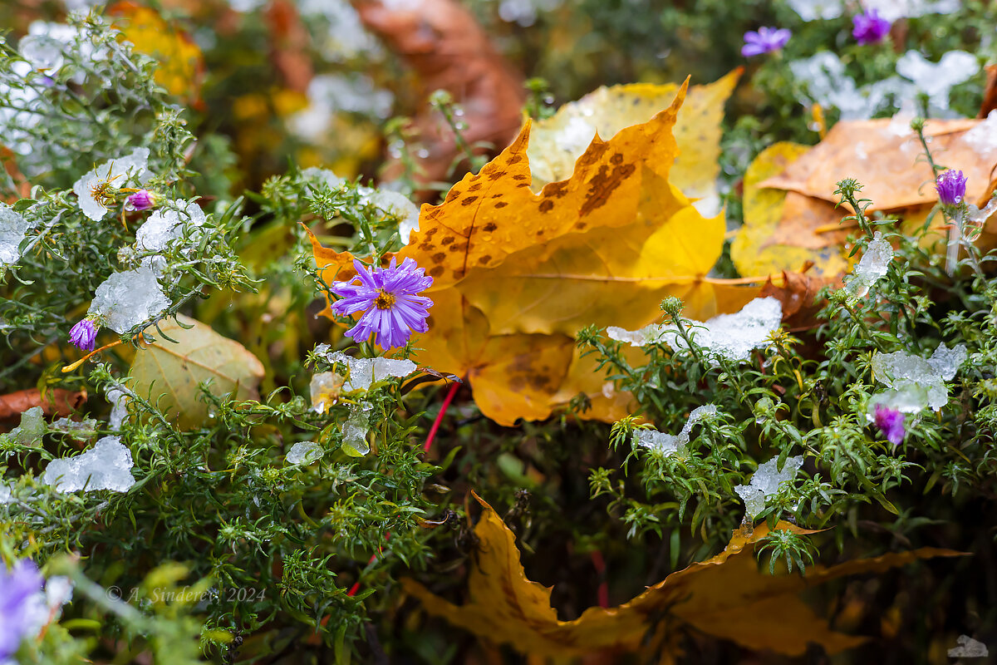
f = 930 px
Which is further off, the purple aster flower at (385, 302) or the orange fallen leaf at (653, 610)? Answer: orange fallen leaf
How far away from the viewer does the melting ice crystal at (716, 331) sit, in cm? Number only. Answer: 26.6
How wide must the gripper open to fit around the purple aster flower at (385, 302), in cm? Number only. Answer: 2.6
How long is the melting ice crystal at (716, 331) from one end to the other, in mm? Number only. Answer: 49
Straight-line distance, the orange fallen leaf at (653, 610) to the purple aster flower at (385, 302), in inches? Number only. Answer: 4.9
